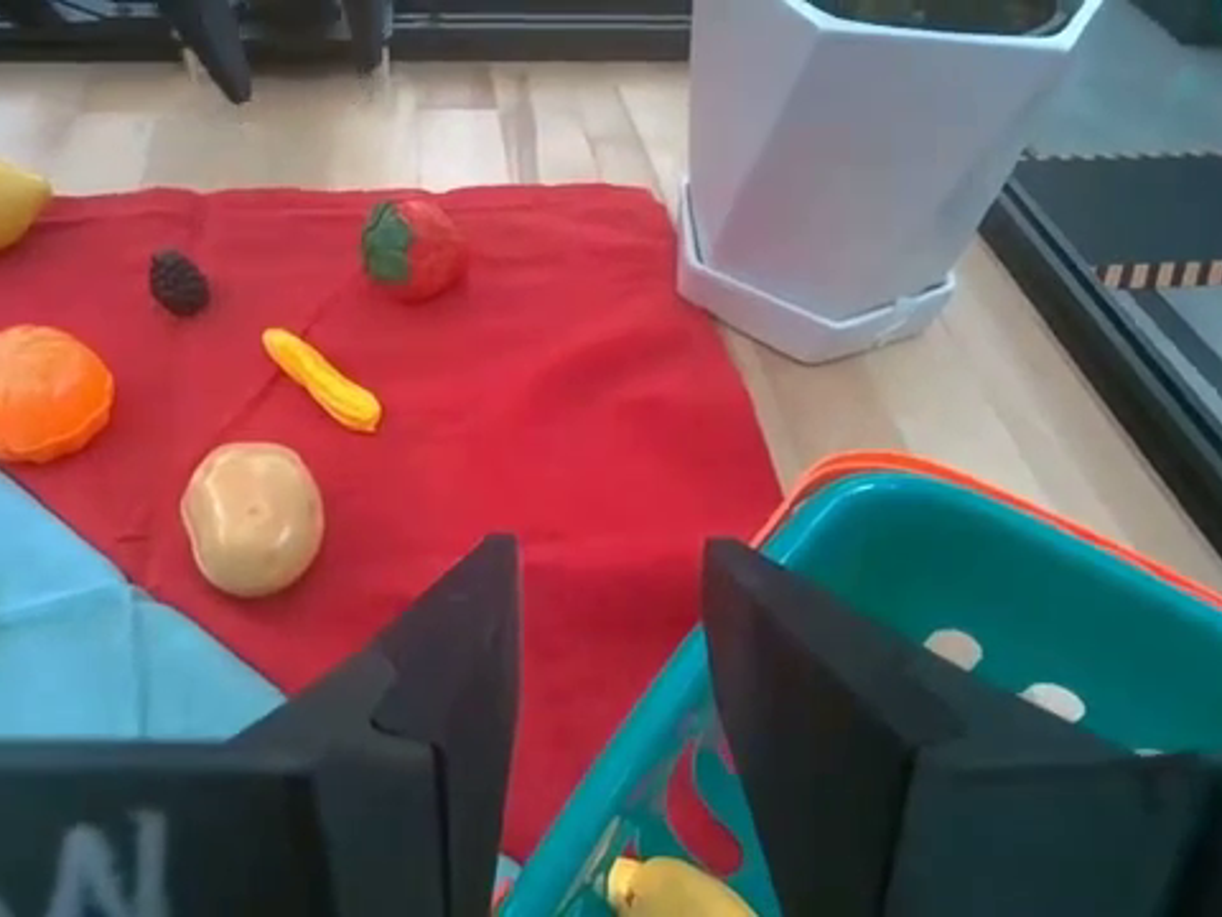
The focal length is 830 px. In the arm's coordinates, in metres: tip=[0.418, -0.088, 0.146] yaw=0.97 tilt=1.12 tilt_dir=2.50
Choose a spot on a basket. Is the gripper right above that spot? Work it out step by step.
Basket: pixel (983, 635)
Going straight down, the gripper lands at: (525, 905)
Offset right in the picture ~ 0.119 m
Offset up in the picture ~ 0.053 m
Picture right, in the arm's axes = (cos(yaw), sin(yaw)) = (cos(0.97), sin(0.97)) = (0.565, 0.825)
Picture up, in the arm's axes = (-sin(yaw), cos(yaw)) = (-0.825, 0.565)
Move = offset right * picture right + offset up * picture up = 0.119 * (0.565, 0.825) + 0.053 * (-0.825, 0.565) = (0.024, 0.128) m
New position = tip + move = (0.418, -0.088) + (0.024, 0.128) = (0.442, 0.040) m
Length of the move = sqrt(0.024**2 + 0.128**2) = 0.130 m
Lined up (within 0.02 m)? 0.130 >= 0.02, so no
